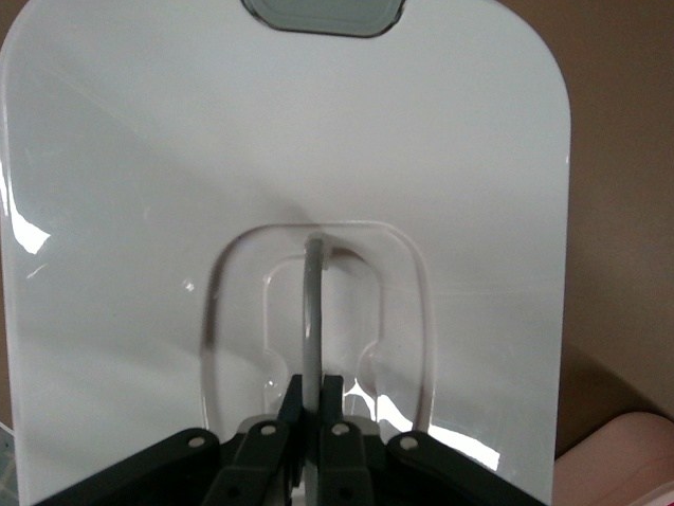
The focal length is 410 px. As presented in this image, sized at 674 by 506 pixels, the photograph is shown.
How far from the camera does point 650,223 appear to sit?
0.442m

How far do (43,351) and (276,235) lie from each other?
0.311ft

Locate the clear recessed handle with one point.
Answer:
(312, 317)

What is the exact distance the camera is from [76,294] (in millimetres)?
149

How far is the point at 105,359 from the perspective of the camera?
0.153 m

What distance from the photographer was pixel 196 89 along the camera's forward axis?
14.8 cm

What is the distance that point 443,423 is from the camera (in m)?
0.177

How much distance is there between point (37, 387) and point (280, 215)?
111mm

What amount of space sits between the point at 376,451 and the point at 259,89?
0.420ft

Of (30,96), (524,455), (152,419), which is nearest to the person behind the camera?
(30,96)

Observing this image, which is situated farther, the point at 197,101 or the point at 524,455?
the point at 524,455

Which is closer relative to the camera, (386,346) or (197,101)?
(197,101)

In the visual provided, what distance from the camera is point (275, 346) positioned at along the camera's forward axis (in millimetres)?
162

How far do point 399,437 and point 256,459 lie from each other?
3.9 centimetres

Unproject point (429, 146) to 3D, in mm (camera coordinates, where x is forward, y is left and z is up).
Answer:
(161, -36, 42)

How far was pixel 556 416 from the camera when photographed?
182 mm

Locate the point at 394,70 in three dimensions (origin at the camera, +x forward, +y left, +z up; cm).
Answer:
(15.6, -2.2, 7.0)

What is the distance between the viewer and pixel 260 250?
0.159 m
